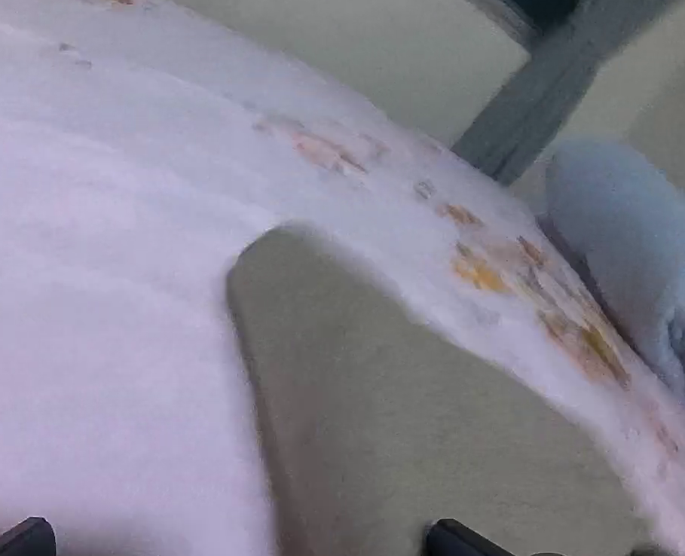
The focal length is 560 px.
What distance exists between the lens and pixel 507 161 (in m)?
1.71

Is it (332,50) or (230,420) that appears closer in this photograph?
(230,420)

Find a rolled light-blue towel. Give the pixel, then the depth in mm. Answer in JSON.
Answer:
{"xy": [674, 274], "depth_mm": 874}

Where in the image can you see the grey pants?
(395,410)

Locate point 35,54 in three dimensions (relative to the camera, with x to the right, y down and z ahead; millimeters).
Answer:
(-251, -209, 413)

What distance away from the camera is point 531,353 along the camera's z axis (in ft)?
1.71

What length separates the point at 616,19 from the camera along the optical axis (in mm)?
1505

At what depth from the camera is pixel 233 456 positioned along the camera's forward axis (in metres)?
0.20

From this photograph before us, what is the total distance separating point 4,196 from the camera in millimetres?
247

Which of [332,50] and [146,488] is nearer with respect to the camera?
[146,488]

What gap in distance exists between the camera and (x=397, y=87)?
1650 millimetres

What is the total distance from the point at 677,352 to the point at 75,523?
108.7cm

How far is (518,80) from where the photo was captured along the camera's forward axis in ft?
5.53

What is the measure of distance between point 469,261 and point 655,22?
1570 millimetres

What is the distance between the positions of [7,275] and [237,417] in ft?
0.38

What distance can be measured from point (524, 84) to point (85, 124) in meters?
1.60

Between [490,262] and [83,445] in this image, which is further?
[490,262]

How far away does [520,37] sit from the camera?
64.43 inches

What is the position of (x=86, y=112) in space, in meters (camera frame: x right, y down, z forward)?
(-0.180, -0.129, 0.373)
